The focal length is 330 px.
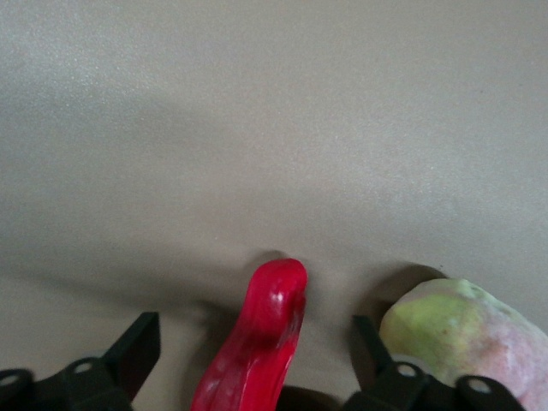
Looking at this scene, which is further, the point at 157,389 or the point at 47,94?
the point at 157,389

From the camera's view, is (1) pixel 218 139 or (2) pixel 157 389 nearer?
(1) pixel 218 139

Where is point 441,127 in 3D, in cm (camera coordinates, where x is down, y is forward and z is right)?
(-4.1, 16.5, 8.3)

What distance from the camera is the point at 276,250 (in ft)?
0.556

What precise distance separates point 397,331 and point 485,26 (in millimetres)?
152

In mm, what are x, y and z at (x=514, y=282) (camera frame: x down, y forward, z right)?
(42, 185, 134)

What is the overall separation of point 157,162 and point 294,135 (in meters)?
0.067

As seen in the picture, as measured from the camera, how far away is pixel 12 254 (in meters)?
0.157

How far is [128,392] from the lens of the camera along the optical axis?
120mm

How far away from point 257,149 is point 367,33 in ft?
0.245

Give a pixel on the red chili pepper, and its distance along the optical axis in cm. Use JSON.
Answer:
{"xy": [257, 342], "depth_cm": 14.6}

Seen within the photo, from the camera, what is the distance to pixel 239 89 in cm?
15.4

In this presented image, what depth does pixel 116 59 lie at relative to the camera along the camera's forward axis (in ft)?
0.481

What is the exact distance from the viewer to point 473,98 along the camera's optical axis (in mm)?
164

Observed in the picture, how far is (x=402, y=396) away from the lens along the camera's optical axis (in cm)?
9.2

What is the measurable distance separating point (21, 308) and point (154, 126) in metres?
0.112

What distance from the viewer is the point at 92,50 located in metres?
0.145
